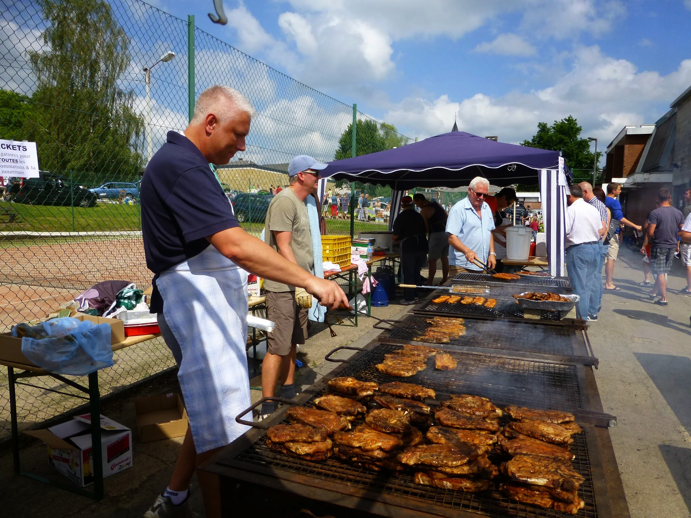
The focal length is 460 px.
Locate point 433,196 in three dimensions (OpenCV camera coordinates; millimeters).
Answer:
(5434, -3855, 28141)

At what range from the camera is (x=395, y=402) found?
7.77 ft

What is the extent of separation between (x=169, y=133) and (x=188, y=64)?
11.8ft

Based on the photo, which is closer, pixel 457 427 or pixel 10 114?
pixel 457 427

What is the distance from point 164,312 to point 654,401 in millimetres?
5066

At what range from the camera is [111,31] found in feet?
14.9

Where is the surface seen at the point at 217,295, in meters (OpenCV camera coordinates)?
(-0.64, 0.19, 2.29)

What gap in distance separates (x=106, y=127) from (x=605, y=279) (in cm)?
1288

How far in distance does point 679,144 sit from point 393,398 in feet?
98.3

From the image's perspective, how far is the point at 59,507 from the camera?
9.92 ft

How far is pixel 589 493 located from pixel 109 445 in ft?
10.2

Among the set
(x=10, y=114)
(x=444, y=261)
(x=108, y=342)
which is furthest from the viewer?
(x=444, y=261)

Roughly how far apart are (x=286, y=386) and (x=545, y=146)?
224 ft

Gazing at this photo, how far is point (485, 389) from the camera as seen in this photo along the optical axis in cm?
269

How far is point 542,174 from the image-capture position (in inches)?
293

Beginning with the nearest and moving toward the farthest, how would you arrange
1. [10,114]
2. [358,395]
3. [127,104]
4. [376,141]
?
[358,395] < [10,114] < [127,104] < [376,141]

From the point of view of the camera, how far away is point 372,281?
9.14 meters

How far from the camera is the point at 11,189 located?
13.0 ft

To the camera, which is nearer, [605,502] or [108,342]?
[605,502]

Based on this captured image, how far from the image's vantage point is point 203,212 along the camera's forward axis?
6.73 feet

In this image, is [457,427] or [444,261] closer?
[457,427]

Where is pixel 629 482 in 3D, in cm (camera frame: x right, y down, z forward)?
(215, 169, 346)

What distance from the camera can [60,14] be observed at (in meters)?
4.19
